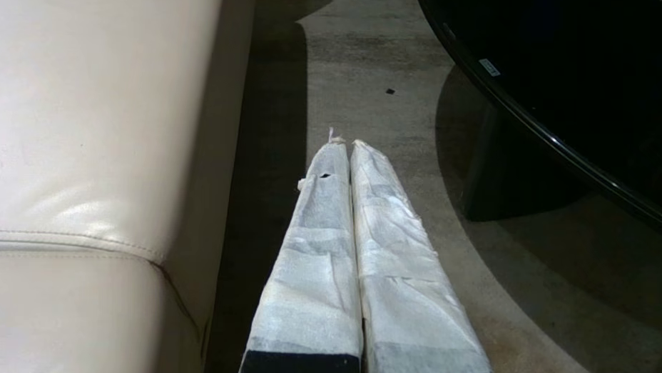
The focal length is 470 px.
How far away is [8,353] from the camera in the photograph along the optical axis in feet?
0.918

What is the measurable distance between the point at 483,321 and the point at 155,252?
1.954ft

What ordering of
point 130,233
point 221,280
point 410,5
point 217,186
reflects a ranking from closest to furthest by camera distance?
point 130,233, point 217,186, point 221,280, point 410,5

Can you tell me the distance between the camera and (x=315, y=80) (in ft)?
3.561

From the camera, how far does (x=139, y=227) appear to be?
348 millimetres

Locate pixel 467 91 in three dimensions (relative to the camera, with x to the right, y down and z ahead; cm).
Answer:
(31.5, -21.9, 108.9)

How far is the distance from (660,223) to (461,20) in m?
0.277

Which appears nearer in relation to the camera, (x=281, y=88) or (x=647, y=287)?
(x=647, y=287)

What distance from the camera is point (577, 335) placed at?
2.530ft

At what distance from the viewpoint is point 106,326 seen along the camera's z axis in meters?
0.301

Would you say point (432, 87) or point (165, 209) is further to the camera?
point (432, 87)

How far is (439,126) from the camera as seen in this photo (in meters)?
1.026

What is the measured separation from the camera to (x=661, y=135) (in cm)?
43.0

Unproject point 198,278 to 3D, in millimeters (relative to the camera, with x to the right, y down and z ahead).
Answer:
(-132, 91, 454)

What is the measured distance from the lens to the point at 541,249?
861 mm

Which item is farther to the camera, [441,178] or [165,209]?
[441,178]

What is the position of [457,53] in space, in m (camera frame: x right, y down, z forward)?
(0.131, -0.138, 0.486)

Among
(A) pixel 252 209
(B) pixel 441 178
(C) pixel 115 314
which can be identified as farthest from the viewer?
(B) pixel 441 178

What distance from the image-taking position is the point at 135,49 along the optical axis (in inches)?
17.57

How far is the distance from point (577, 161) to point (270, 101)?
0.737 m

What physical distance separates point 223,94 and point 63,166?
236 mm

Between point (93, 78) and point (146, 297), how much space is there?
224mm

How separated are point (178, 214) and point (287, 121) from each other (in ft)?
2.116
